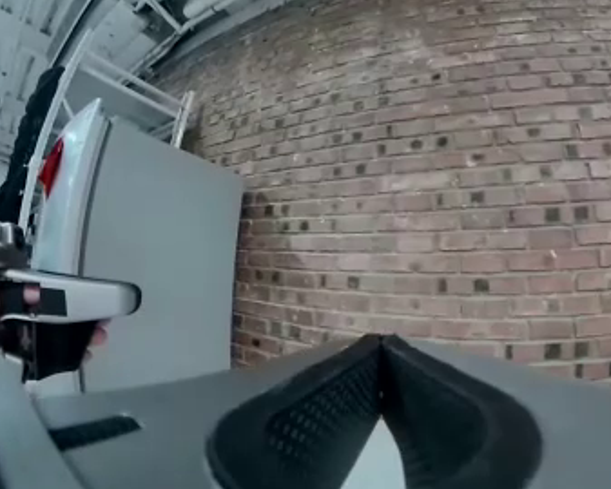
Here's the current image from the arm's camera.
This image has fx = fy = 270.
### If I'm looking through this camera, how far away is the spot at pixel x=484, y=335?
Somewhere near 58.6 centimeters.

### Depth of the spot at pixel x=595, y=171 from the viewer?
Approximately 42.6 centimeters.

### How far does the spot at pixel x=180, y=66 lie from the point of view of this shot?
Around 168.4 centimeters.

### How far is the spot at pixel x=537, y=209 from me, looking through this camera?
52.2 centimeters or so.

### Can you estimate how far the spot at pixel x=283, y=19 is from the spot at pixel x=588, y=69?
approx 137.5 centimeters

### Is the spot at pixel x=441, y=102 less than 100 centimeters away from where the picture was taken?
Yep

